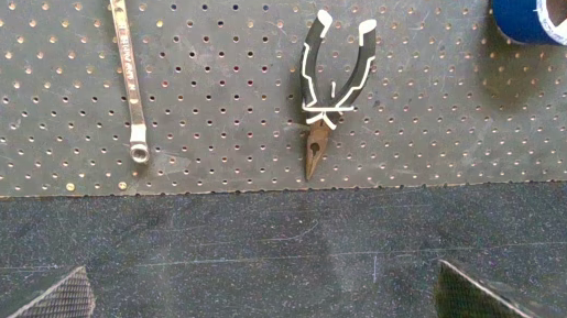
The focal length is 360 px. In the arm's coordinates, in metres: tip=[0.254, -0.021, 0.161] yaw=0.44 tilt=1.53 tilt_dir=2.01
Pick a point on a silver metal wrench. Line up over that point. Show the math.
Silver metal wrench: at (128, 54)
Where the gripper would land: below the image
Offset right in the image ~ -0.124 m
Offset up in the image ~ 0.231 m
Image right, in the arm's axes = (cos(yaw), sin(yaw)) = (cos(0.44), sin(0.44)) = (0.905, 0.426)
Image up, in the arm's axes = (-sin(yaw), cos(yaw)) = (-0.426, 0.905)
Move = offset right * image right + offset up * image up = -0.124 * (0.905, 0.426) + 0.231 * (-0.426, 0.905) = (-0.211, 0.156) m
Target = tip + move = (0.254, -0.021) + (-0.211, 0.156) = (0.043, 0.135) m
Length of the move = sqrt((-0.211)**2 + 0.156**2) = 0.262 m
Already lined up (within 0.02 m)? 0.262 >= 0.02, so no
